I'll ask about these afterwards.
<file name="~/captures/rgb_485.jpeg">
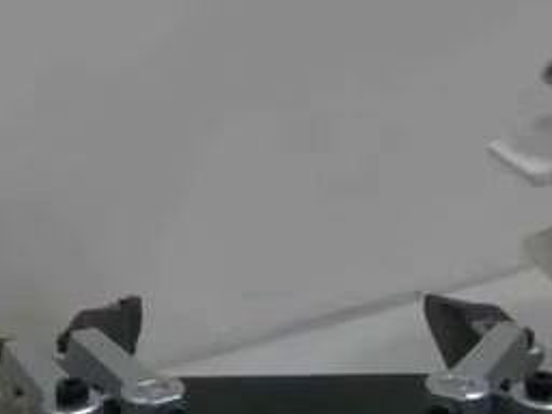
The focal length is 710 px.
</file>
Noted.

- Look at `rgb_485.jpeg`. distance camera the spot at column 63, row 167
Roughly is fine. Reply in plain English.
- 26 in from the camera.
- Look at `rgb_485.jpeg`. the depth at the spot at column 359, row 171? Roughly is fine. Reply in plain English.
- I'd say 27 in.
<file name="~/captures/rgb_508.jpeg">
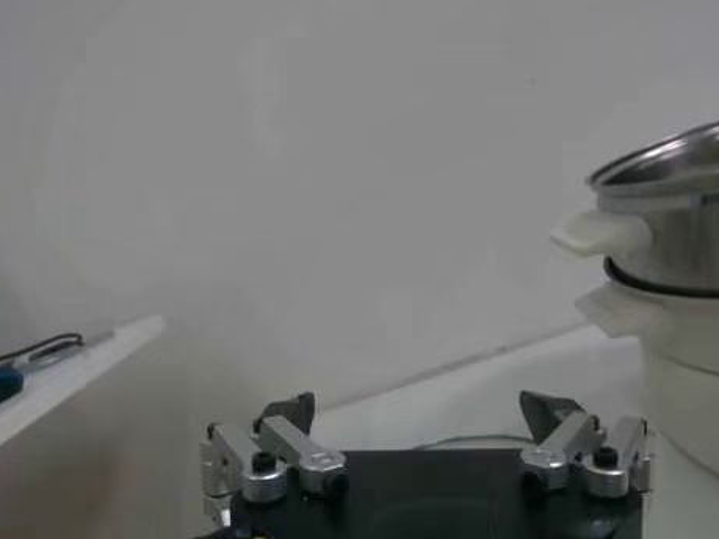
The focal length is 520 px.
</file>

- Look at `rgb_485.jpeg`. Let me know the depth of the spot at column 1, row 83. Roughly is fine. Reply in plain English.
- Maybe 25 in.
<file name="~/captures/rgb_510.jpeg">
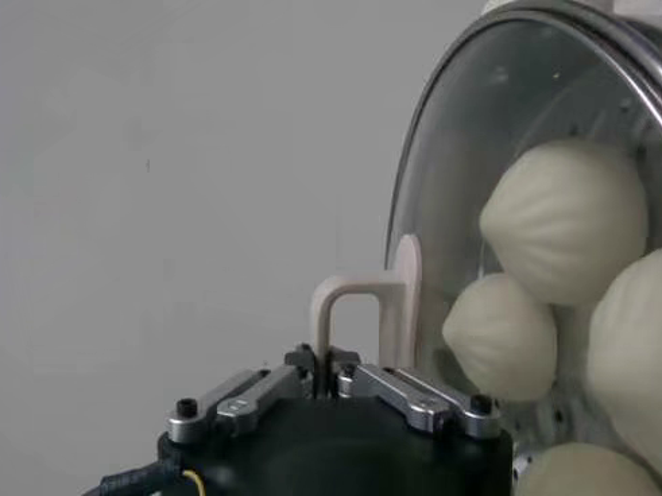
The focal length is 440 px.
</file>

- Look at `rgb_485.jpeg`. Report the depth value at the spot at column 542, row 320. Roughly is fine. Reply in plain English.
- Its depth is about 23 in.
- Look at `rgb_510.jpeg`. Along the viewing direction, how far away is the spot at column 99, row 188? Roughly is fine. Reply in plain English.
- Depth: 20 in.
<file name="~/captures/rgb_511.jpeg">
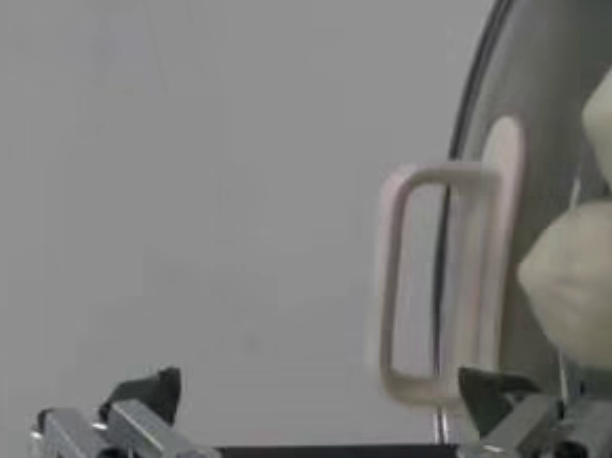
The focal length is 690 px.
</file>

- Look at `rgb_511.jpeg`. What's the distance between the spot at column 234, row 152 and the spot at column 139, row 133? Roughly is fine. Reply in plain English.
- I get 3 in.
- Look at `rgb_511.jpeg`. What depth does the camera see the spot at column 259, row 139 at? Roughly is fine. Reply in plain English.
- 22 in from the camera.
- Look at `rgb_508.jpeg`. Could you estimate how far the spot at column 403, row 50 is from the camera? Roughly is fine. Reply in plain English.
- That's 25 in.
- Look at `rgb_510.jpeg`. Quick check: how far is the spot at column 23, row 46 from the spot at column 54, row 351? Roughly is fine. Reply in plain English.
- Estimated: 14 in.
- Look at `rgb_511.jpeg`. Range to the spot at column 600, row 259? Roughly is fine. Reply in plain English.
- Depth: 12 in.
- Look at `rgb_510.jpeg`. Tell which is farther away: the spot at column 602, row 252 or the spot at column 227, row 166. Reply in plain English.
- It's the spot at column 227, row 166.
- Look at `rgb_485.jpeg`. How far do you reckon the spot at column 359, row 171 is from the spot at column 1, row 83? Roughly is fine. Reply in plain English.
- ~14 in
